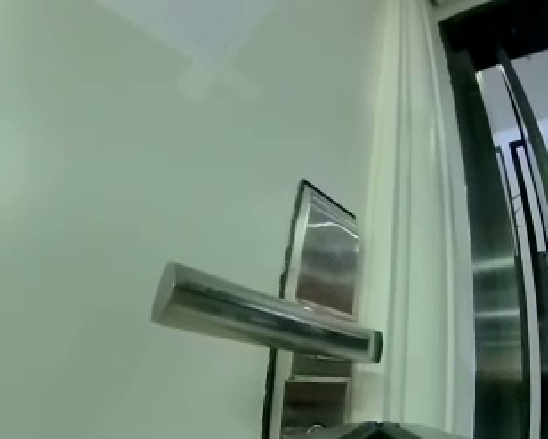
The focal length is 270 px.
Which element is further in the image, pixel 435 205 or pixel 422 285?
pixel 435 205

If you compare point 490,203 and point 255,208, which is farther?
point 490,203

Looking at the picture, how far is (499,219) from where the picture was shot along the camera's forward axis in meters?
0.441

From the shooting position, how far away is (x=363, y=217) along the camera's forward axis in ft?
0.893

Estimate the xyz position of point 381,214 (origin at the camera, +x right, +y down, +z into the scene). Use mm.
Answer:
(108, -9, 265)

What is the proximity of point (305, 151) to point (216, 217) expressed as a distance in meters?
0.111

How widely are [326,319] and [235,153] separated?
137 mm

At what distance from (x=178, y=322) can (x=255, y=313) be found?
0.088ft

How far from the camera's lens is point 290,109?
10.05 inches

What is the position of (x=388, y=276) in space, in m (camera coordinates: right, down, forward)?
(0.101, 0.049, 0.222)

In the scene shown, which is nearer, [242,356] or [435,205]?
[242,356]

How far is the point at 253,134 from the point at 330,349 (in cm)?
17.0

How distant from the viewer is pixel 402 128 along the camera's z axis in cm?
32.7

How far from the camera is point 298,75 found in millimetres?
277

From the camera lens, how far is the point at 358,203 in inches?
10.82

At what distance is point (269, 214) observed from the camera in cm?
20.8

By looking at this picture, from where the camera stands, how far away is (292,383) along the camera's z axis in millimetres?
154

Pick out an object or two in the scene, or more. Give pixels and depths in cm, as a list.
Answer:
- handle (264, 315): 9.9 cm
